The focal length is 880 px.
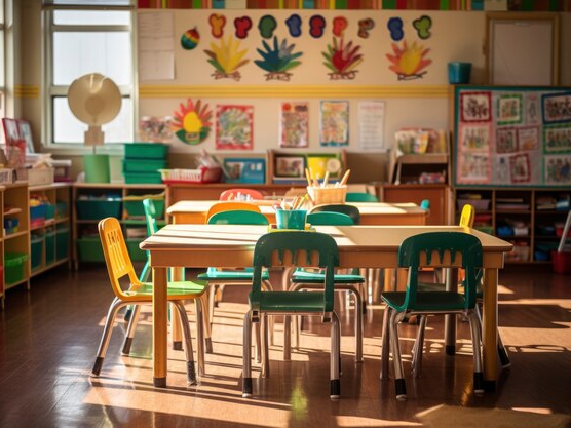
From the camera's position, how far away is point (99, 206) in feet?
28.5

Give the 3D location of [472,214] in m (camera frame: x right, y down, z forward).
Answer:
(1.15, 0.00, 5.40)

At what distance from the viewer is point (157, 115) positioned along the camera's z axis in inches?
353

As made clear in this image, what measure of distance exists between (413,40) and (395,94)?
0.57m

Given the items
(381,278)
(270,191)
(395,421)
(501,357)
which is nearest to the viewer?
(395,421)

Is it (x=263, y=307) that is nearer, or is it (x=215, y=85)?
(x=263, y=307)

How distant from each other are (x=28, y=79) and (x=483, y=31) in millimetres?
4672

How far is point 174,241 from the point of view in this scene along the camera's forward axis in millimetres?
4218

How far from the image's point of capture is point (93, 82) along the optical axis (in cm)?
859

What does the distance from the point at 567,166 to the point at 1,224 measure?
544 centimetres

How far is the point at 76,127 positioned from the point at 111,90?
0.81 metres

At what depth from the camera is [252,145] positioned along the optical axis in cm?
902

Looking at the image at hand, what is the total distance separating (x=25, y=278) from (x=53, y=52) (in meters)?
2.98

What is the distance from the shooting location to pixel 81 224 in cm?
893

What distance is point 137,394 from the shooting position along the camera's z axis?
4132 millimetres

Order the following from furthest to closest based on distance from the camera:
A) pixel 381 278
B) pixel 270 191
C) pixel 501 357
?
pixel 270 191 > pixel 381 278 > pixel 501 357

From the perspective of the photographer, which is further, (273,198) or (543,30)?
(543,30)

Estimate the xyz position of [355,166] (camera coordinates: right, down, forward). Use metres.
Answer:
(0.72, -0.49, 9.03)

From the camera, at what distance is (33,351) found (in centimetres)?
503

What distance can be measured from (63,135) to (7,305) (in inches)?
121

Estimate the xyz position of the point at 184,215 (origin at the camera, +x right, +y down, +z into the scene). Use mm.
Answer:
(-733, 7, 6362)

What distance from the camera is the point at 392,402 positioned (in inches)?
158

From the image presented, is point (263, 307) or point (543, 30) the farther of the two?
point (543, 30)
